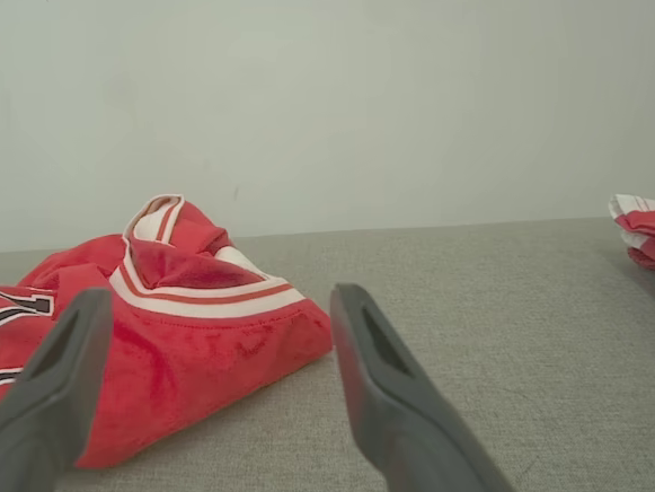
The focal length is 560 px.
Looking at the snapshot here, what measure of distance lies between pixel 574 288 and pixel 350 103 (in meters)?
0.336

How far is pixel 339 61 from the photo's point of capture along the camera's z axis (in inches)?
24.42

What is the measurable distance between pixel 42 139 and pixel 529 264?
56.5 centimetres

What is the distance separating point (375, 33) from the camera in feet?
2.005

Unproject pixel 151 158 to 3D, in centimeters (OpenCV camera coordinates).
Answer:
(-21.4, -10.9, 65.7)

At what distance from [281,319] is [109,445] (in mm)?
103

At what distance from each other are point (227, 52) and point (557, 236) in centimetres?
38.7

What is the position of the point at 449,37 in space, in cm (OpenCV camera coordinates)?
(12.5, -21.7, 61.4)

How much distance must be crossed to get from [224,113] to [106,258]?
356 mm

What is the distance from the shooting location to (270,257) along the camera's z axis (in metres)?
0.472

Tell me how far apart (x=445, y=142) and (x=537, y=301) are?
0.313m

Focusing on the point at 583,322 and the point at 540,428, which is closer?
the point at 540,428

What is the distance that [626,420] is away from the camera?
0.919 ft

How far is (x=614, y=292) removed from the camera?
1.278 ft

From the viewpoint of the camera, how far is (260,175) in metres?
0.665

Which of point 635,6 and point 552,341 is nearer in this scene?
point 552,341

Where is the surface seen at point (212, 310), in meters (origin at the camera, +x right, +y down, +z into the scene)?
(-0.057, 0.032, 0.269)

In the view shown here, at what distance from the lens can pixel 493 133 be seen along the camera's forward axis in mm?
649

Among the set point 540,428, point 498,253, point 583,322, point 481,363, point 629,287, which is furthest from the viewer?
point 498,253

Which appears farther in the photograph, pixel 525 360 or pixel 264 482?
pixel 525 360

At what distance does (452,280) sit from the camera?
16.10 inches

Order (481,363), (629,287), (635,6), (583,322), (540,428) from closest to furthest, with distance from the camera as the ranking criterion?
(540,428) < (481,363) < (583,322) < (629,287) < (635,6)

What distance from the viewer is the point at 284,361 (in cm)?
29.2
